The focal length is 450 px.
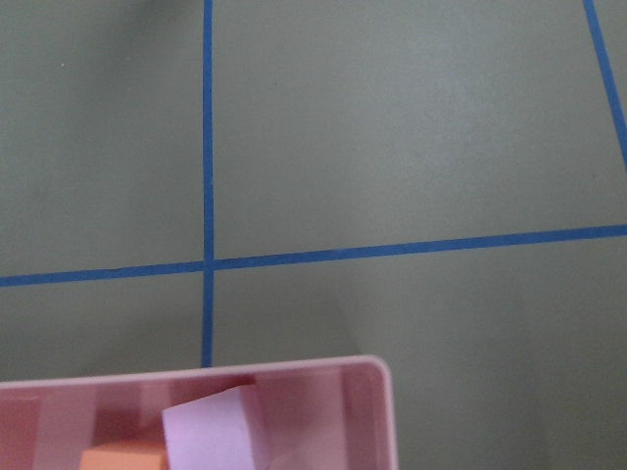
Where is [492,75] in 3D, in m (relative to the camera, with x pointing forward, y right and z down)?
(0.452, 0.179, -0.158)

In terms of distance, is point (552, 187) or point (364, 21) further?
point (364, 21)

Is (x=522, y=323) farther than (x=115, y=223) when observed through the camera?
No

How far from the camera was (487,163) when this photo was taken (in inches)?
16.88

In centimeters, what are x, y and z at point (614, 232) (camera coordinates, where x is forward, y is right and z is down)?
(39.9, 26.6, -0.1)

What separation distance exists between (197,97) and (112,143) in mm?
103

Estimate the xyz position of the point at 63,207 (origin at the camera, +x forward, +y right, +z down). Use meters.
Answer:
(0.468, -0.260, -0.027)

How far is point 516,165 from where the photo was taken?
42.5cm

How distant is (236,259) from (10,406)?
0.744 ft

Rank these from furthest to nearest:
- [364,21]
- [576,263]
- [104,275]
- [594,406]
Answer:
[364,21], [104,275], [576,263], [594,406]

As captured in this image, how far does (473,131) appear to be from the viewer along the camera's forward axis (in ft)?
1.44

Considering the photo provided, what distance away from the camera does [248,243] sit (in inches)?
17.13

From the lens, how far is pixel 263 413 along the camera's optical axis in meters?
0.39

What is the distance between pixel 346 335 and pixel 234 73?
0.979 feet

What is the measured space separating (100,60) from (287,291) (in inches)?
13.54

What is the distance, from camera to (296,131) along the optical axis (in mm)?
460

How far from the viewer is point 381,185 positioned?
435mm

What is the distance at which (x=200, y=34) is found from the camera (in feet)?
1.66

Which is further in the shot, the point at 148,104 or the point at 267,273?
the point at 148,104

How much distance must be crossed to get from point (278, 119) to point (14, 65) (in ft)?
1.07

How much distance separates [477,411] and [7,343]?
0.44 metres

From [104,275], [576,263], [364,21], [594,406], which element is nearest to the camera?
[594,406]

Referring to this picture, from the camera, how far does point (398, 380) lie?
38.8 cm
